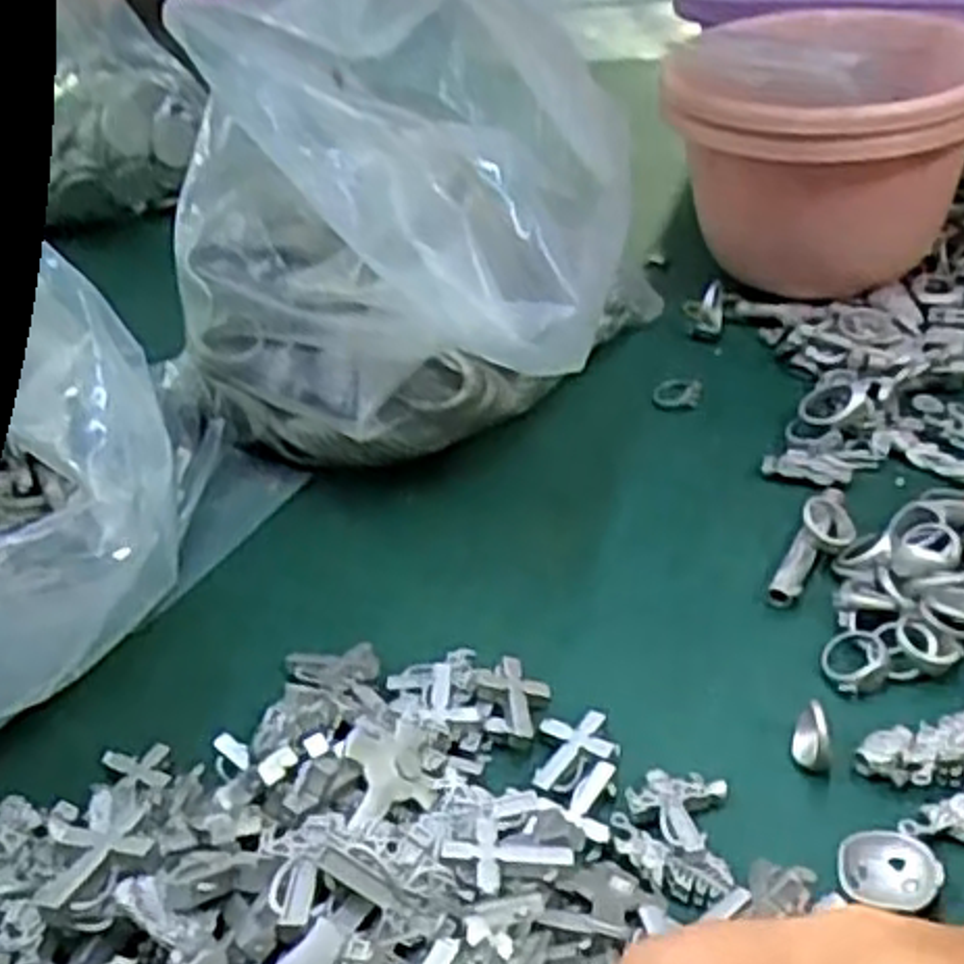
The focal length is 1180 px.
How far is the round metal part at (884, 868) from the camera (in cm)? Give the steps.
Edge pixels: (835, 872), (944, 872)
True size ≈ 3.1 cm
Size in pixels = 944 - 835 = 109 px
Depth = focal length × true size / size in pixels = 1180 × 3.1 / 109 = 33.6 cm
